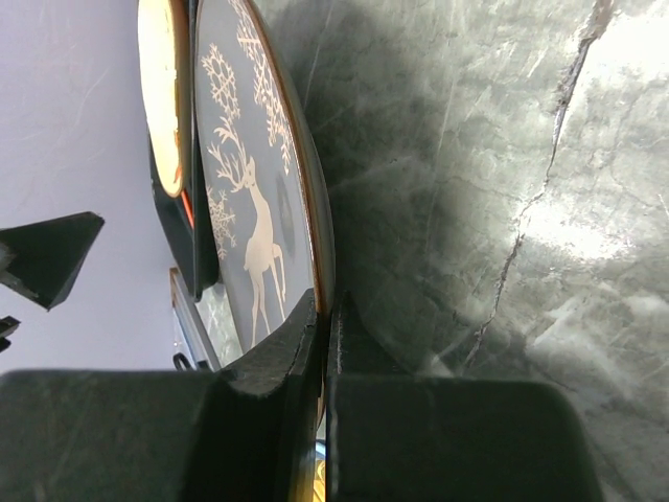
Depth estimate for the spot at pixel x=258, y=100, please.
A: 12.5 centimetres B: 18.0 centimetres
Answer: B
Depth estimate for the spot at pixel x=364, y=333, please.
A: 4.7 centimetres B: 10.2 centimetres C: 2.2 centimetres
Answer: B
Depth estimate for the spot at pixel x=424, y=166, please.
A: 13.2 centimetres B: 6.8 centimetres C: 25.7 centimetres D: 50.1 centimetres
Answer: A
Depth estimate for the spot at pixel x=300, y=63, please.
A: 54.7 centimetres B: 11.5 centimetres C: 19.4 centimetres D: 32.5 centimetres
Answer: C
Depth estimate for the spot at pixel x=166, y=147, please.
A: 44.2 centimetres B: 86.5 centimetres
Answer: A
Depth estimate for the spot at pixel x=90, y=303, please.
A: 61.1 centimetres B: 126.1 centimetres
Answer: A
